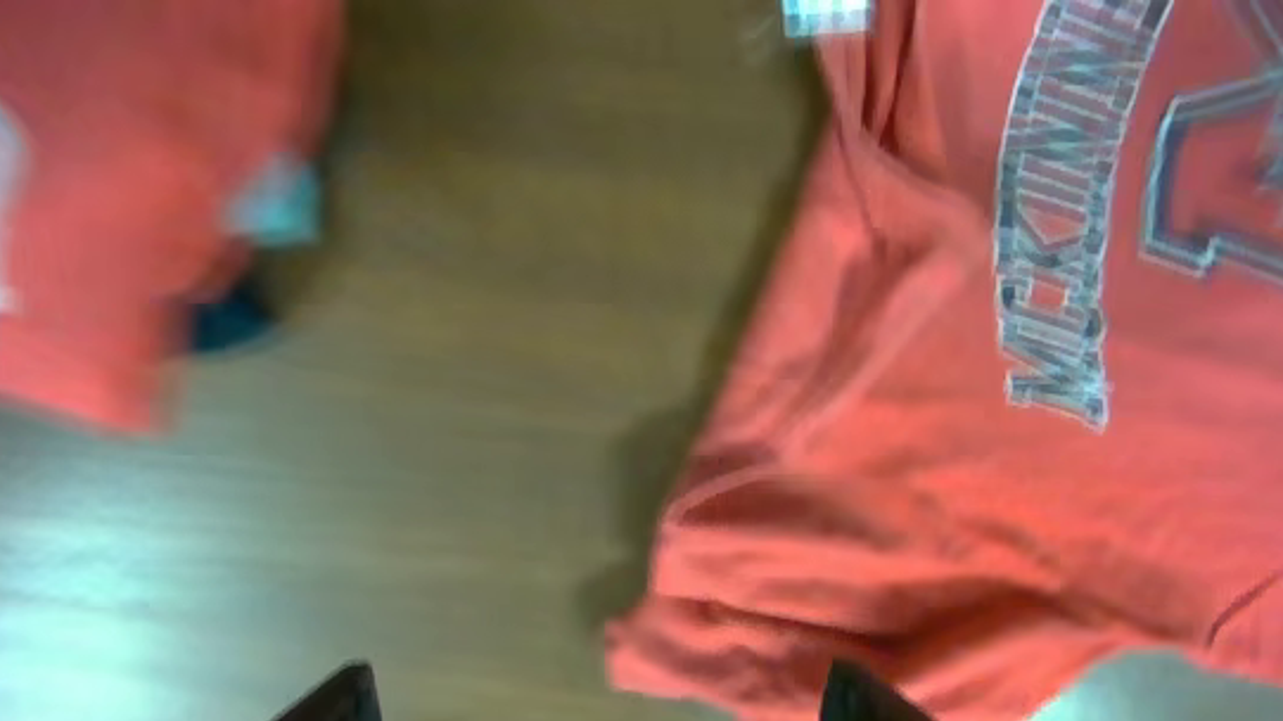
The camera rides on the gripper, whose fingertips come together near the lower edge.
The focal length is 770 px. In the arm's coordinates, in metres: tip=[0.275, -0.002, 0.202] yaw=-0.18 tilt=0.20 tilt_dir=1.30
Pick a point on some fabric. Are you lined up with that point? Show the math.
Fabric: at (1023, 482)
Where the gripper would land: (594, 374)
Offset right in the picture: about 0.181 m
Offset up in the picture: about -0.044 m
Picture right, in the arm's axes = (cos(yaw), sin(yaw)) = (cos(-0.18), sin(-0.18)) = (0.984, -0.179)
Picture up, in the arm's axes = (-sin(yaw), cos(yaw)) = (0.179, 0.984)
Move = offset right * picture right + offset up * picture up = 0.181 * (0.984, -0.179) + (-0.044) * (0.179, 0.984) = (0.170, -0.076) m
New position = tip + move = (0.275, -0.002) + (0.170, -0.076) = (0.445, -0.078) m
Length of the move = sqrt(0.170^2 + (-0.076)^2) = 0.186 m
Lined up (within 0.02 m)? 0.186 >= 0.02, so no
